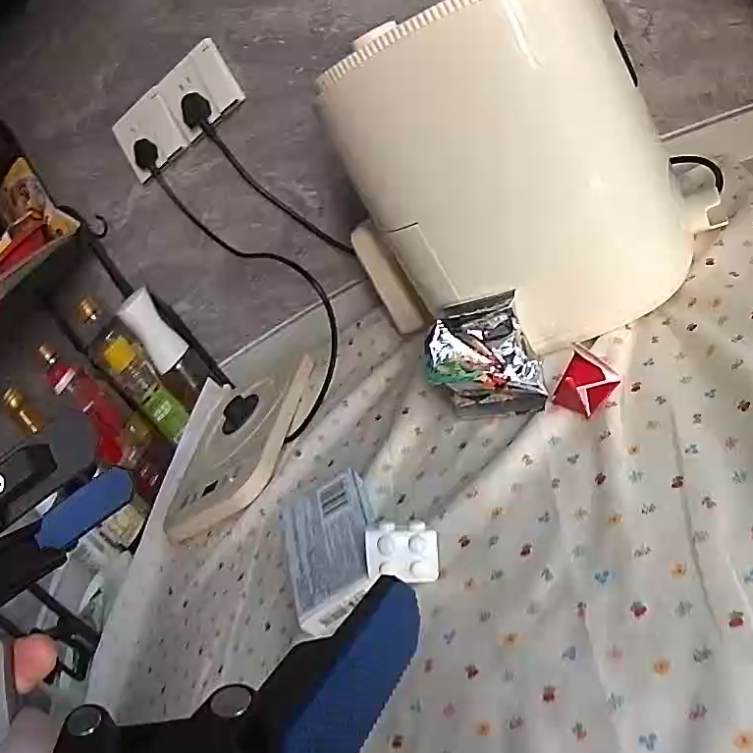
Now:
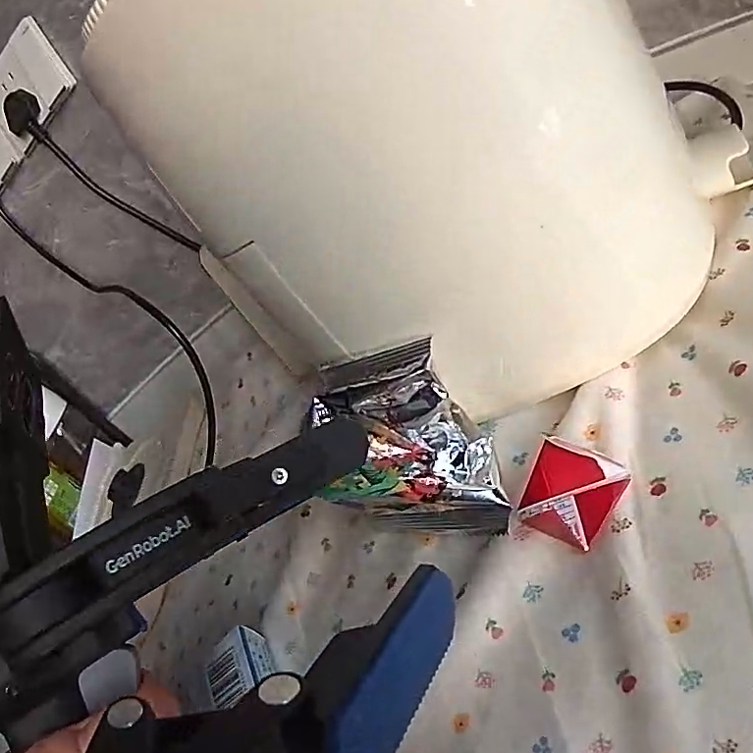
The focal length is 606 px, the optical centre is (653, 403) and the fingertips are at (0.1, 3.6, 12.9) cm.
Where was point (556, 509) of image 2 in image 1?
[575, 391]
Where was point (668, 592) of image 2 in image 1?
[631, 436]
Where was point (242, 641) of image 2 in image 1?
[352, 478]
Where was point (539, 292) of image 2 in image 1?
[579, 274]
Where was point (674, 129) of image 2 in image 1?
[672, 189]
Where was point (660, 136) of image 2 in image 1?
[662, 193]
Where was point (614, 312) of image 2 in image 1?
[623, 293]
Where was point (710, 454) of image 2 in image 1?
[668, 371]
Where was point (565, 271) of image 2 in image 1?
[595, 264]
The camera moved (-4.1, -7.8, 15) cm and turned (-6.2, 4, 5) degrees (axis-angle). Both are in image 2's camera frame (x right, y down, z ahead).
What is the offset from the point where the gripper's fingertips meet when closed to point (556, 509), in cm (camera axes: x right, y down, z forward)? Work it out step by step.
Same point in image 1: (575, 391)
Lens distortion: small
Without the rotation = (575, 391) rotated by (6.2, -4, -5) degrees = (527, 333)
Shift in y = 333 - 509 = -176 px
Pixels from centre = 333 - 403 = -70 px
Depth = (focal length * move down - pixels from centre * move ahead) / shift = (606 * (-7.8) - (-70) * 15) / (-176) = (-4726.8 - (-1050)) / (-176) = -3676.8 / (-176) = 20.9 cm
Right of the camera = (x - centre x) * depth / focal length = (556 - 653) * 20.9 / 606 = -3.3 cm
Down from the camera = (y - centre y) * depth / focal length = (509 - 403) * 20.9 / 606 = 3.7 cm
Offset = (right, down, depth) - fingertips = (-3.3, 3.7, 20.9) - (0.1, 3.6, 12.9) = (-3.4, 0.1, 8.0) cm
Between the fingers? no
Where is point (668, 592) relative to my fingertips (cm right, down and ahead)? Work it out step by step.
Same point in image 1: (631, 436)
Lens distortion: small
Without the rotation = (631, 436) rotated by (6.2, -4, -5) degrees = (589, 374)
Shift in y = 374 - 592 = -218 px
Pixels from centre = 374 - 403 = -29 px
Depth = (focal length * move down - pixels from centre * move ahead) / shift = (606 * (-7.8) - (-29) * 15) / (-218) = (-4726.8 - (-435)) / (-218) = -4291.8 / (-218) = 19.7 cm
Right of the camera ≈ 0.5 cm
Down from the camera ≈ 6.4 cm
Offset = (right, down, depth) - fingertips = (0.5, 6.4, 19.7) - (0.1, 3.6, 12.9) = (0.4, 2.8, 6.8) cm
Between the fingers? no
